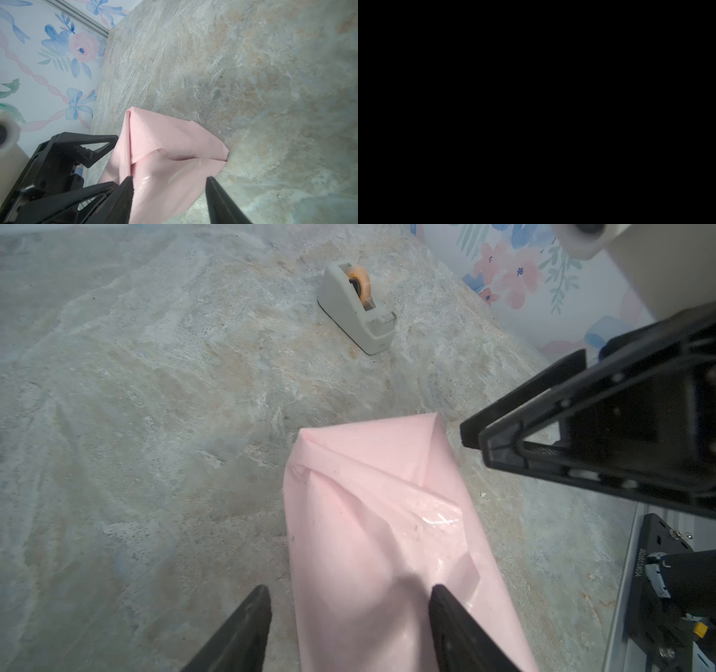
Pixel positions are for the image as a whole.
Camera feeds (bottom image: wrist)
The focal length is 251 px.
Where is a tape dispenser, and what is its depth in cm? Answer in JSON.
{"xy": [356, 311], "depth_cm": 32.9}
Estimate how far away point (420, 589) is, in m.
0.094
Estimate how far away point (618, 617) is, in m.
0.284
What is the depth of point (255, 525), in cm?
21.4
